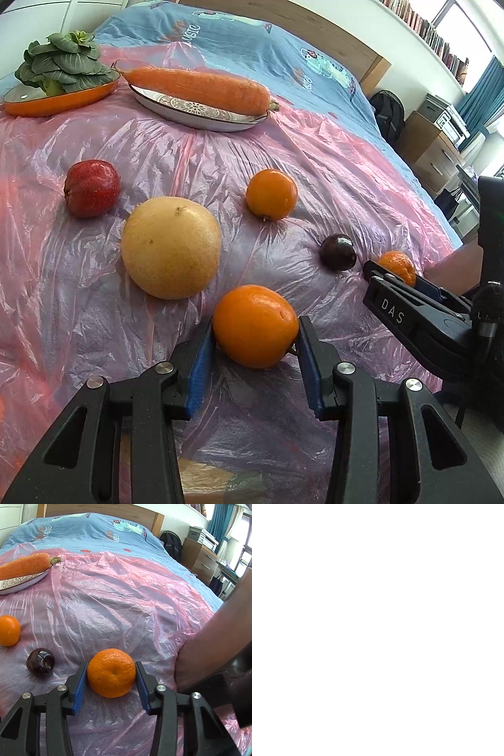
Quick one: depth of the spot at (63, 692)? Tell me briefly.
It's roughly 2.6 inches from the lens.
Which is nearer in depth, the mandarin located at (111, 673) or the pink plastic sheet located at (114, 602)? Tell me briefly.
The nearer one is the mandarin.
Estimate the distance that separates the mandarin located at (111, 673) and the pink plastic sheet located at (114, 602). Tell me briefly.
Somewhere around 4.3 inches.
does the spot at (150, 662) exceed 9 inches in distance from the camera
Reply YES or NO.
NO
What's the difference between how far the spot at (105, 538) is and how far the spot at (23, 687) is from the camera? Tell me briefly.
23.9 inches.
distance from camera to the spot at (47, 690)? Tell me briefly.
The spot at (47, 690) sits about 3.4 inches away.
